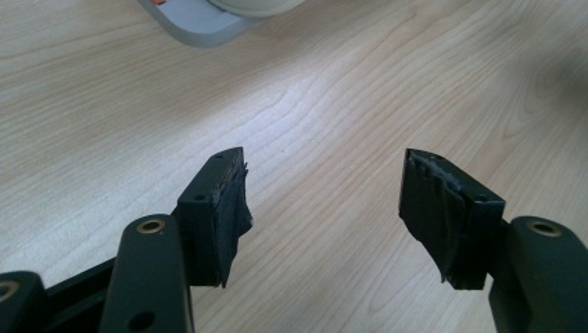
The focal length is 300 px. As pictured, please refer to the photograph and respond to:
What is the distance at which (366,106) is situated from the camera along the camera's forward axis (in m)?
0.209

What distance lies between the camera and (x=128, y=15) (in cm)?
17.5

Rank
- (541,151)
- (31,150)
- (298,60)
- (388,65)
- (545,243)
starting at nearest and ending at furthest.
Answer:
(545,243), (31,150), (298,60), (388,65), (541,151)

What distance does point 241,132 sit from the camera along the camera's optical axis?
17.3 centimetres

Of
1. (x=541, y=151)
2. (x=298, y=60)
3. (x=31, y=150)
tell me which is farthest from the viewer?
(x=541, y=151)

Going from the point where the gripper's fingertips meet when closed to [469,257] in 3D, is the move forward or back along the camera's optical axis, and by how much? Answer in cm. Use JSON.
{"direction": "back", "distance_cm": 3.9}

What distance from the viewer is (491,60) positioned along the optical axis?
27.4 centimetres

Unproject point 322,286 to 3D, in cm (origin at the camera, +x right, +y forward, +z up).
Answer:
(1.6, 15.8, -6.4)

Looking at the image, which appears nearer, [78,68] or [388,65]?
[78,68]

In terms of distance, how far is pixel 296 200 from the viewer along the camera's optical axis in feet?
0.557

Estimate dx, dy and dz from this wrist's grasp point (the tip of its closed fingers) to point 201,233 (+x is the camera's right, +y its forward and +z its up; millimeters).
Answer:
(-31, -44, -9)

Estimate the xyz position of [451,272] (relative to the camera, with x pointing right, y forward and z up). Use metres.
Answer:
(0.041, 0.077, -0.027)

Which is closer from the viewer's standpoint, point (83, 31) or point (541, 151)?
point (83, 31)

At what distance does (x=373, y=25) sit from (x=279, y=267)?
0.650 feet

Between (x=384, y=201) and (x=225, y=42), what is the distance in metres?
0.142

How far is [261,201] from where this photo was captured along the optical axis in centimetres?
16.3

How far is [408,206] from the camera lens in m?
0.096

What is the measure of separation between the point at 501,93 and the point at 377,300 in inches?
8.55

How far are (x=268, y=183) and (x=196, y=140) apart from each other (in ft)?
0.150

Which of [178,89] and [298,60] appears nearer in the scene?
[178,89]

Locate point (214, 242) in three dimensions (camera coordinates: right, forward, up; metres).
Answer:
(-0.018, 0.069, -0.018)

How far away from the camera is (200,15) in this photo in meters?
0.178

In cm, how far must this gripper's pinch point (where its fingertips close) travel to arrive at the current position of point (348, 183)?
7.5

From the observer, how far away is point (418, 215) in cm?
9.1

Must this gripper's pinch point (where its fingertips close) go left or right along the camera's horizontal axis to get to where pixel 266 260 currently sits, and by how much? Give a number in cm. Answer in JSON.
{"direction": "left", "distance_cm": 2.4}

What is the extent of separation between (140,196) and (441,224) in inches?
5.17

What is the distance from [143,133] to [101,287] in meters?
0.108
